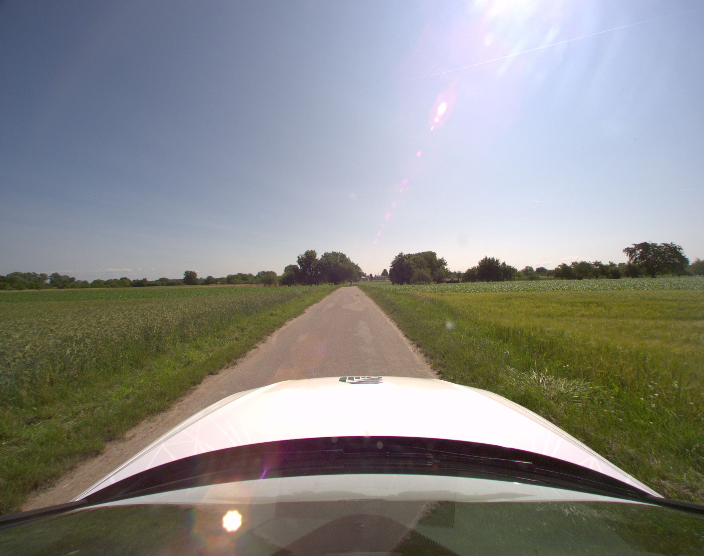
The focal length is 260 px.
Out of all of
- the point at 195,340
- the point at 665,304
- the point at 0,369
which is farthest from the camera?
the point at 665,304

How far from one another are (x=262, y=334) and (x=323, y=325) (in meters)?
2.06

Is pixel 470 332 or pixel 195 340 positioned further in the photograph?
pixel 195 340

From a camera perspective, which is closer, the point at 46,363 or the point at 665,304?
the point at 46,363

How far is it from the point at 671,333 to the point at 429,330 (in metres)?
5.54

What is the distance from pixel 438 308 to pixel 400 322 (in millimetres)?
2874

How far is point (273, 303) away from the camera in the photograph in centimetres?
1476

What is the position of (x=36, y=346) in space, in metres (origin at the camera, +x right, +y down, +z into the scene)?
(-5.58, 1.19, 4.59)

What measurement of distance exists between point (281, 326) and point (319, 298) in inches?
442

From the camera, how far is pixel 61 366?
172 inches

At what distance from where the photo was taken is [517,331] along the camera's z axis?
534 cm

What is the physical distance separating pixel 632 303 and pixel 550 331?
40.4 feet

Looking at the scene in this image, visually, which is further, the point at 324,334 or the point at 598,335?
the point at 324,334

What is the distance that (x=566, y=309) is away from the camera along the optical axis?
37.1 feet

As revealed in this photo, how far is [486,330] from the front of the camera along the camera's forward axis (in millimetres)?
6147

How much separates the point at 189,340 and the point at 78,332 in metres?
2.36

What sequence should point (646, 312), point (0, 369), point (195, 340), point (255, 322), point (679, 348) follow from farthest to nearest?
1. point (646, 312)
2. point (255, 322)
3. point (195, 340)
4. point (679, 348)
5. point (0, 369)

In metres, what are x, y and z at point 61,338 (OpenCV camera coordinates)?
(-6.40, 1.32, 5.70)

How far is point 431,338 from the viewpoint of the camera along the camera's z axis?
604 cm

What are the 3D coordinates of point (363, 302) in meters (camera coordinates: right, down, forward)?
(0.41, 1.65, 17.13)

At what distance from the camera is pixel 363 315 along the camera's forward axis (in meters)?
10.8

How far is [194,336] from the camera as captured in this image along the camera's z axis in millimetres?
7062

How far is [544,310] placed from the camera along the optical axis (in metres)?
11.1
